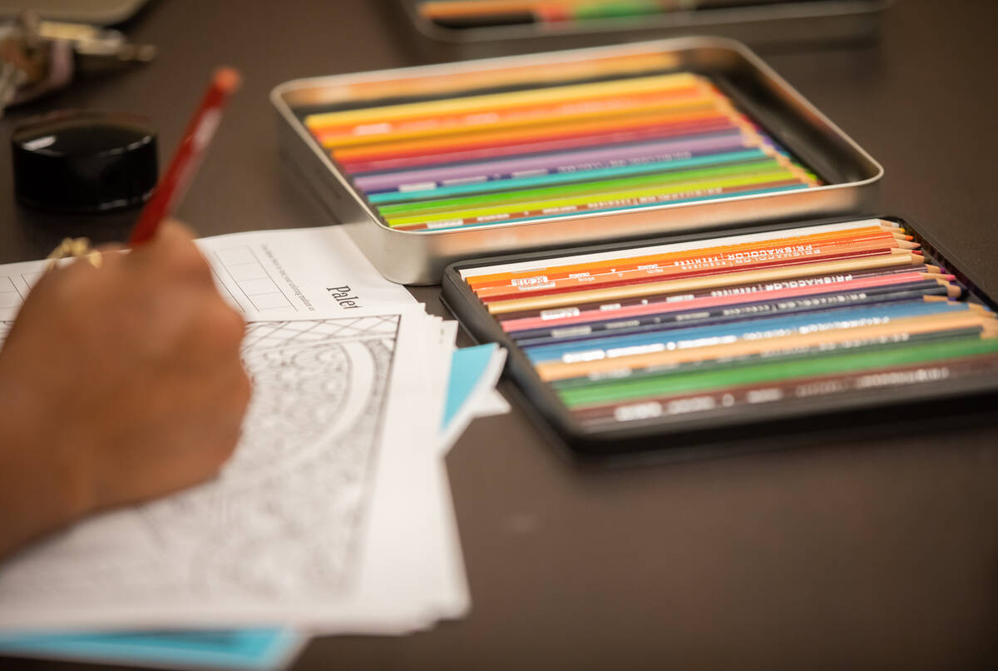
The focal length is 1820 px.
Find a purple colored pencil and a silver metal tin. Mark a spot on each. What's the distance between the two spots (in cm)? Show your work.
Purple colored pencil: at (554, 161), depth ≈ 78.6 cm
Silver metal tin: at (590, 226), depth ≈ 72.1 cm
Offset across the image ≈ 3.4 cm
Depth offset = 78.6 - 72.1 = 6.5 cm
Total distance = sqrt(offset across the image^2 + depth offset^2) = sqrt(3.4^2 + 6.5^2) = 7.3 cm
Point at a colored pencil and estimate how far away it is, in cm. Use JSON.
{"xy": [723, 300], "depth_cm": 68.2}
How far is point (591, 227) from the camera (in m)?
0.721
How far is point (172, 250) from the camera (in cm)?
57.3
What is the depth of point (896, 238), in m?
0.724
